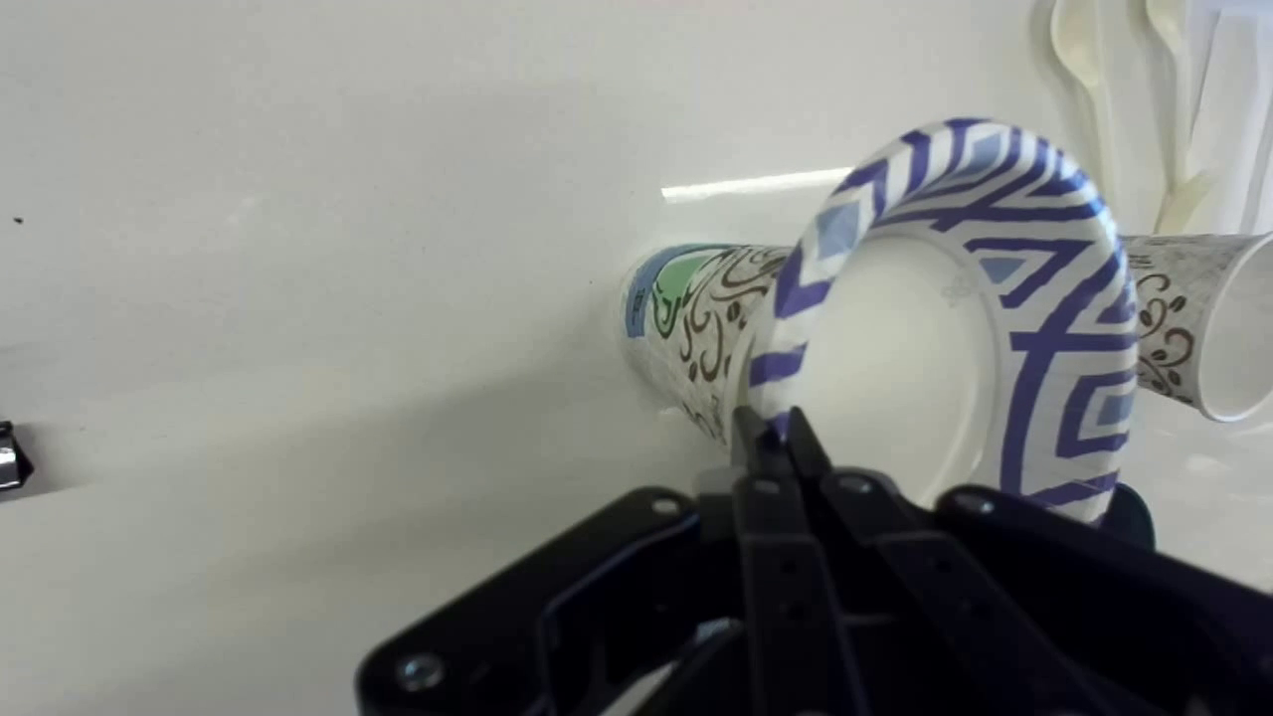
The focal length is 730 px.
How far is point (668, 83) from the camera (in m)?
0.29
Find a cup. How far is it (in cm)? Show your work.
Pixel: (1204, 274)
Edge pixels: (1197, 236), (1199, 410)
Size in the image = √((1199 - 1197)² + (410 - 236)²) = 174 px
Actual size ≈ 7.8 cm
Distance from the camera = focal length × actual size / size in the image = 730 × 7.8 / 174 = 32.7 cm
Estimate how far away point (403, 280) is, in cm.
26.6
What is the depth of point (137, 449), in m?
0.24
